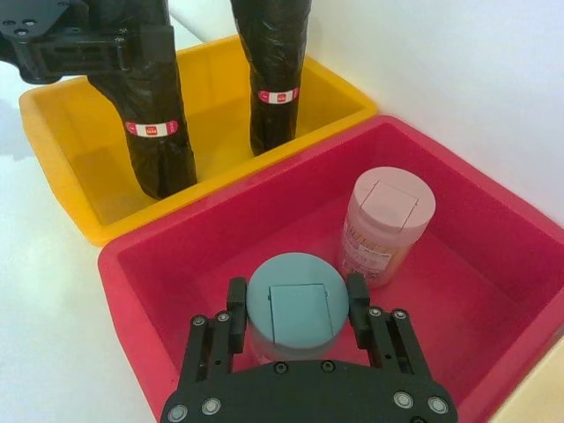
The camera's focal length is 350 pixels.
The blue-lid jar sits 15 cm from the camera.
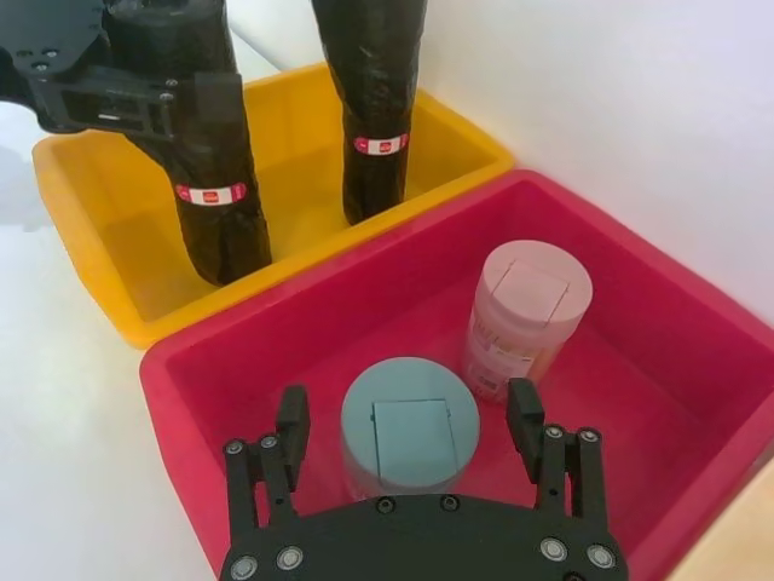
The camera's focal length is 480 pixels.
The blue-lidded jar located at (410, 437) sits 16 cm from the camera.
